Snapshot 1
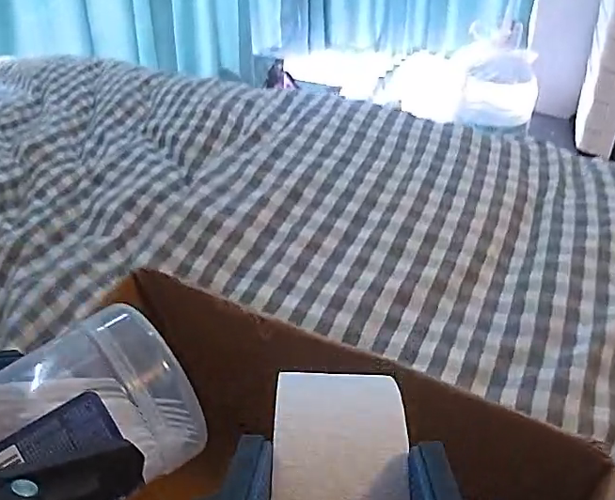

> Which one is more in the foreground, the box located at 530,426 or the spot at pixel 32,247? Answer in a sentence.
The box located at 530,426 sits closer.
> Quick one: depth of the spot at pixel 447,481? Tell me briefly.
Depth: 3.8 in.
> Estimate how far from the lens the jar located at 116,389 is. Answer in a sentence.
It's 6.7 in away.
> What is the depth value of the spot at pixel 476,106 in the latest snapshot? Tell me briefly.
Approximately 59.2 in.
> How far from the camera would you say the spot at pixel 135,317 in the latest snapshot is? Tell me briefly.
7.4 in, roughly.
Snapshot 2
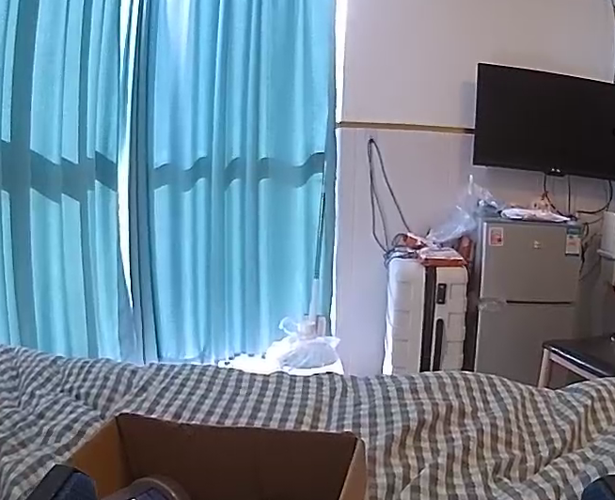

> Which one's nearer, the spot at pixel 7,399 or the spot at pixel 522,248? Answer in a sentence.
The spot at pixel 7,399 is nearer the lens.
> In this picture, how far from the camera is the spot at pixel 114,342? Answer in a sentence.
It's roughly 94.3 in from the lens.
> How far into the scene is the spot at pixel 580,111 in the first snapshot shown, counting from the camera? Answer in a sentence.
The depth is 71.7 in.
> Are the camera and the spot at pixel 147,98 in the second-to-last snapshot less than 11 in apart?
No.
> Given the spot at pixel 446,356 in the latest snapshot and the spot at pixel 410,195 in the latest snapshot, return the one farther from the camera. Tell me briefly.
Farther: the spot at pixel 410,195 in the latest snapshot
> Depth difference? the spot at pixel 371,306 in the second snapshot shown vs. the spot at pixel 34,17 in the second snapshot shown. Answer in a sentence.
The spot at pixel 371,306 in the second snapshot shown is farther by 35.1 in.
